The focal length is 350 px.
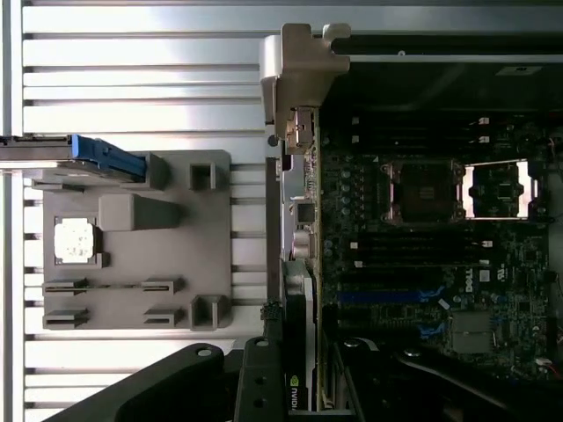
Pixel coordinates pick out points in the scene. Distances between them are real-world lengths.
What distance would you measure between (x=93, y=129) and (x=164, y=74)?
0.354 ft

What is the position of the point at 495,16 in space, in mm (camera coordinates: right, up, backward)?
(256, 237, -407)

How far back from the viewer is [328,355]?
0.386 ft

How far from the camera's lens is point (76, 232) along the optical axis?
386 millimetres

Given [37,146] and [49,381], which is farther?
[49,381]

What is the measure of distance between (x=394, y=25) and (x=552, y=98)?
0.188 metres

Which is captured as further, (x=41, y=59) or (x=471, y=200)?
(x=41, y=59)

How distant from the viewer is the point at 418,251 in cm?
38.9

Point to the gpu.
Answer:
[297,87]

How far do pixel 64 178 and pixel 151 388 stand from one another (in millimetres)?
296

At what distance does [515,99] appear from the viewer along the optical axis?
358 mm

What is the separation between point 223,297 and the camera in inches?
15.78

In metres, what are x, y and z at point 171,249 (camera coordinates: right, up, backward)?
(-0.127, -0.040, -0.403)

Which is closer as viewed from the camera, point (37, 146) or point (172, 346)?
point (37, 146)

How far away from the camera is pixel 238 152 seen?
0.410m

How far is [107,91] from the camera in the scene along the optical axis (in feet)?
1.349

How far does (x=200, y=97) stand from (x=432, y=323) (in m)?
0.376

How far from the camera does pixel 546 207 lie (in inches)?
15.52
